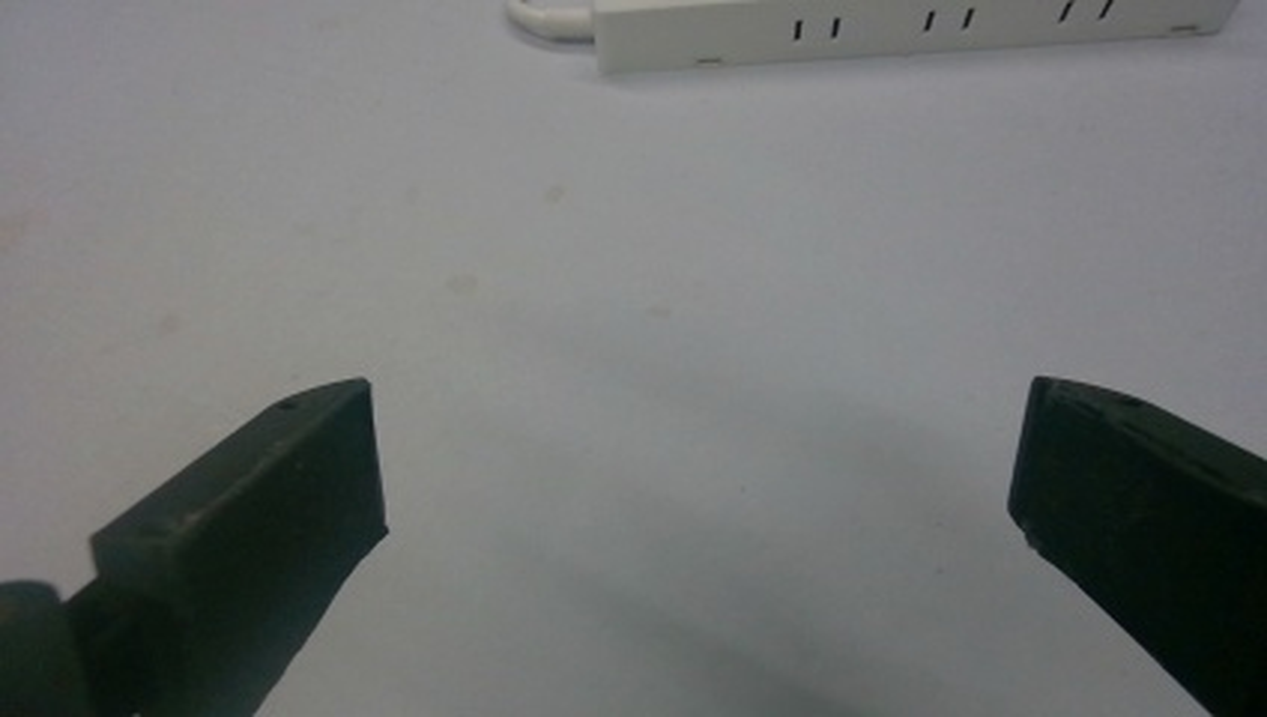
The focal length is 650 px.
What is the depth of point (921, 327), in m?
0.168
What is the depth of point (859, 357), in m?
0.165
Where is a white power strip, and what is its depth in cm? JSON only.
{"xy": [652, 34], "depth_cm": 22.6}
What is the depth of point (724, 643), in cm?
13.1
